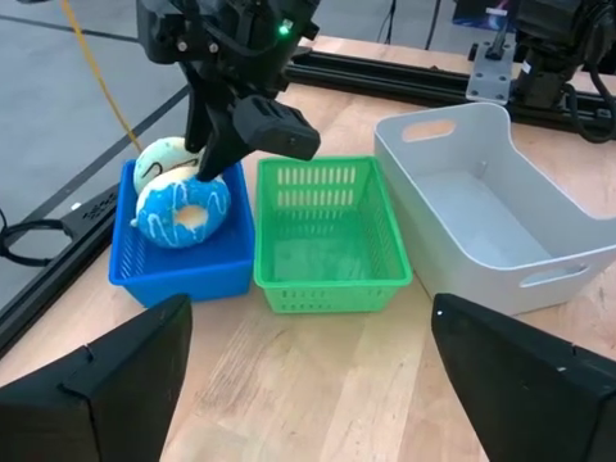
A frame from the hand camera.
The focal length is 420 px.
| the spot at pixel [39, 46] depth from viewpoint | 2709 mm |
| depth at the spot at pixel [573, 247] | 366 mm |
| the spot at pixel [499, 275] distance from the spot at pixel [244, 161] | 305 mm |
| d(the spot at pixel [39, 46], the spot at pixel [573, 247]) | 3384 mm |
